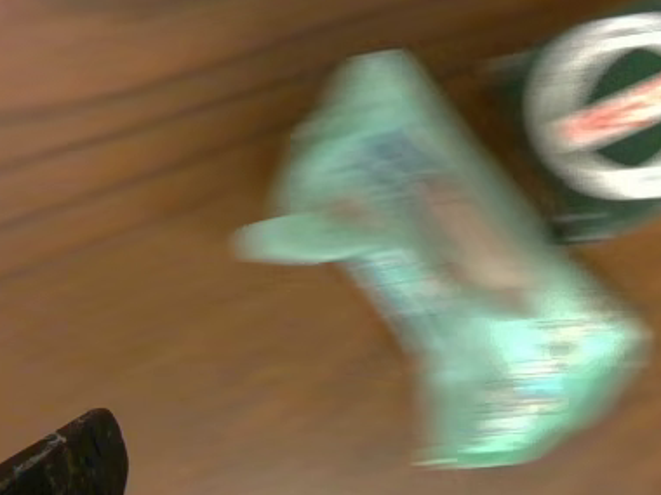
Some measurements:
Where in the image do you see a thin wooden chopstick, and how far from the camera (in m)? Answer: not in view
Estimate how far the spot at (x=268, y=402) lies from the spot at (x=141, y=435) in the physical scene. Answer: ~0.042 meters
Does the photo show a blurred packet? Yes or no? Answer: yes
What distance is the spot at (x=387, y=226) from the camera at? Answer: ~0.161 meters
